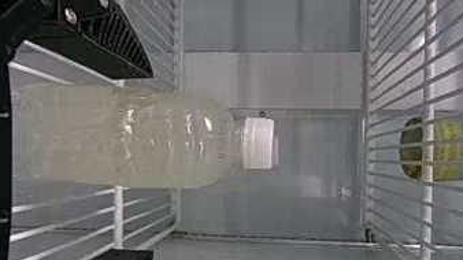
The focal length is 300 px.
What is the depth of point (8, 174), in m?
0.09
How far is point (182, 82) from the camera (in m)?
0.44
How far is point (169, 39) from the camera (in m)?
0.44
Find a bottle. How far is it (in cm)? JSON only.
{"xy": [129, 137], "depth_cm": 16.1}
